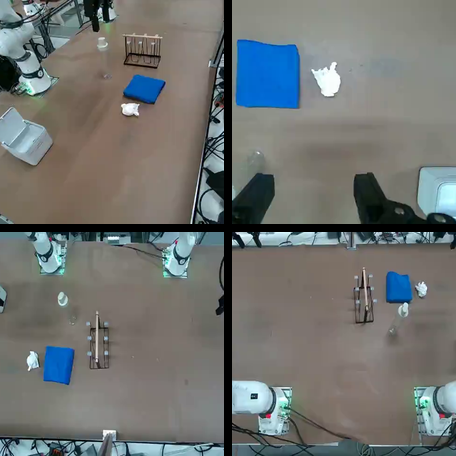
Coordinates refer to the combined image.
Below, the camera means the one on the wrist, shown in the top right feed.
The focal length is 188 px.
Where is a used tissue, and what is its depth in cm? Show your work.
Pixel: (327, 79)
Edges: (324, 67), (333, 96)
Size in the image = sqrt((333 - 324)^2 + (96 - 67)^2) = 30 px
True size: about 8.8 cm
Distance = focal length * true size / size in the image = 188 * 8.8 / 30 = 55.1 cm
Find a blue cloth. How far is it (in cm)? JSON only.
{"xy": [268, 73], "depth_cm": 53.8}
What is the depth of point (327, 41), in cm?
55.6
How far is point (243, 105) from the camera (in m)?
0.548
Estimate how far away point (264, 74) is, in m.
0.537
